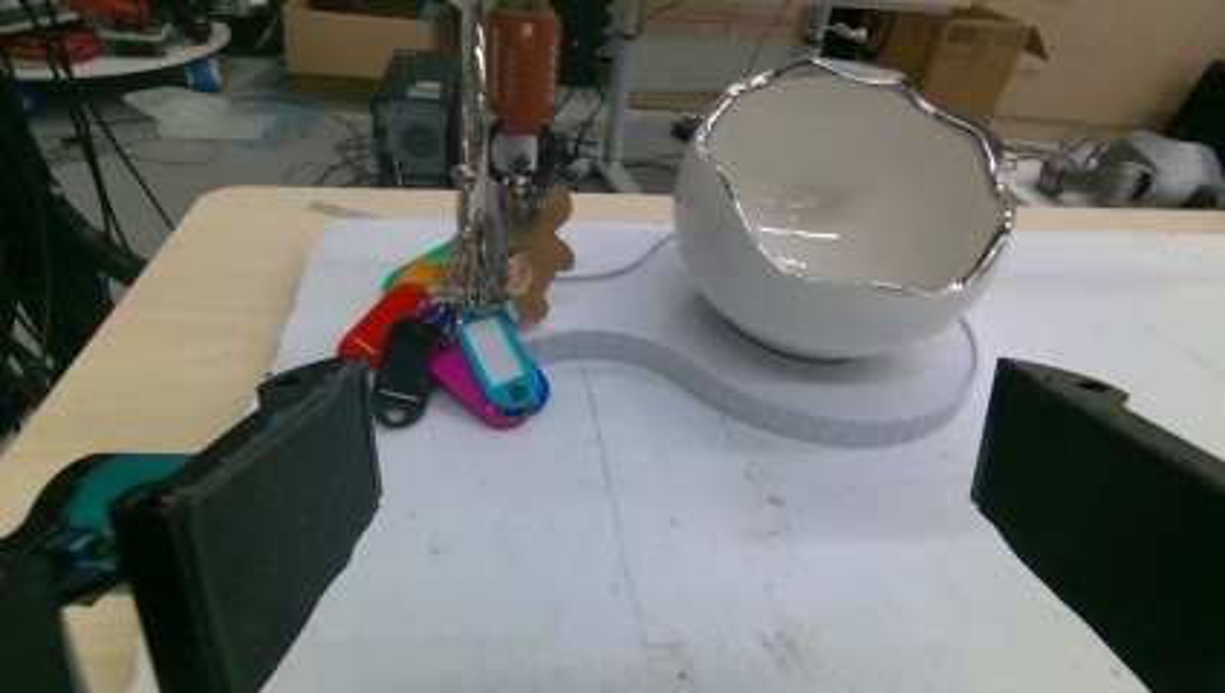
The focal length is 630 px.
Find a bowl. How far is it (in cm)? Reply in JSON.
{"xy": [845, 209], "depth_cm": 30.9}
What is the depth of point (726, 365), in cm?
26.7
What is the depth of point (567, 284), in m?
0.302
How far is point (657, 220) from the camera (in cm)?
43.1
